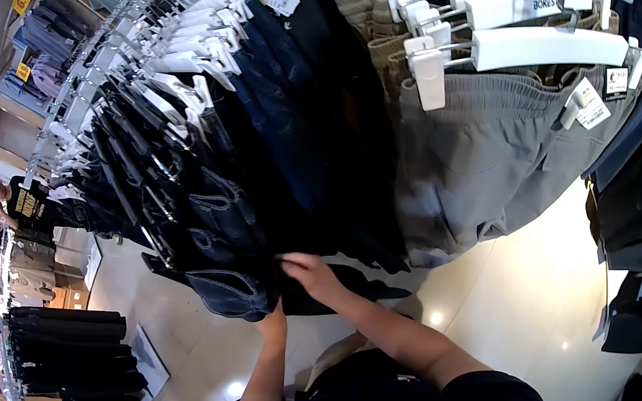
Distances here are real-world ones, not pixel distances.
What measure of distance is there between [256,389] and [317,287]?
24.3cm

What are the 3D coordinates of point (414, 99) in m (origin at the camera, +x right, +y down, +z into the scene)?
(0.076, -0.079, 0.192)

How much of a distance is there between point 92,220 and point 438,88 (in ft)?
2.23

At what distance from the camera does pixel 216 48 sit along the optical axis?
0.808ft

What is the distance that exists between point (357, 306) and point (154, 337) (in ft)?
6.69

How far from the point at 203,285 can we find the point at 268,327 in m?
0.30

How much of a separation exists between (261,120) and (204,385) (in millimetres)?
2026

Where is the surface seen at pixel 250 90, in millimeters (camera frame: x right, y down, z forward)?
(-80, -130, 287)

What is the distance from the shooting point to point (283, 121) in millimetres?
332

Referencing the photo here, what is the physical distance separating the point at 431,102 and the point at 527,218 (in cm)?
41.4

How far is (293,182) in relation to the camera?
0.42 m

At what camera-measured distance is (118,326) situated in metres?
1.44

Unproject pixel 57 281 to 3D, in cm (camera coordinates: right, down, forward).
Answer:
(-280.5, 92.5, 172.3)

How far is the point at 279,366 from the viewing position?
436 mm

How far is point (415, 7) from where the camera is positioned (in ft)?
0.58

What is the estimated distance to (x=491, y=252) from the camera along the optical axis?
43.19 inches

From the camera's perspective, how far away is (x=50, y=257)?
1485 mm

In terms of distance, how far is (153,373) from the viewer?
1477 millimetres
